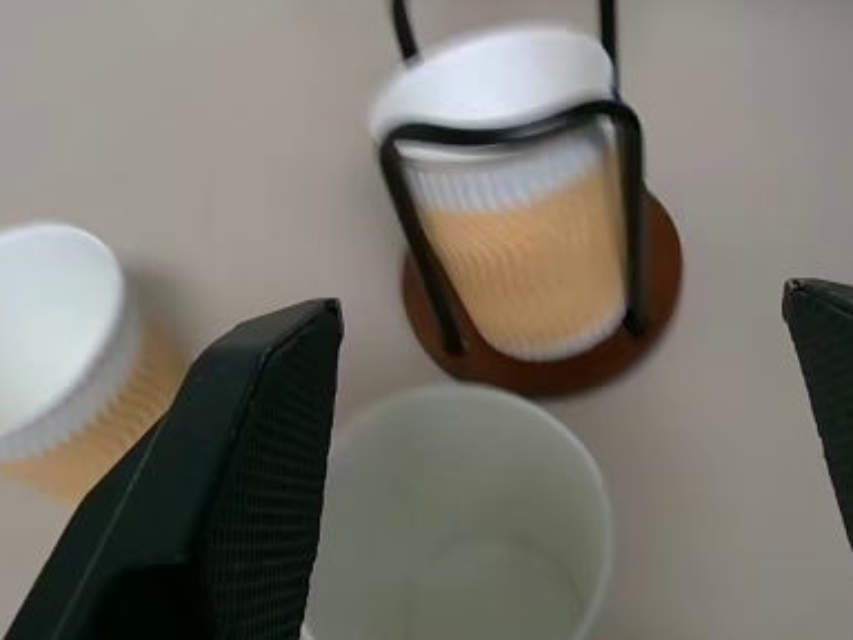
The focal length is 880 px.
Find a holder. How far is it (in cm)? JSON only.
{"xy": [456, 347], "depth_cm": 28.5}
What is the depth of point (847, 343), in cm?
8.7
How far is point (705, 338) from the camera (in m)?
0.295
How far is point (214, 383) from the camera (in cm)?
7.7
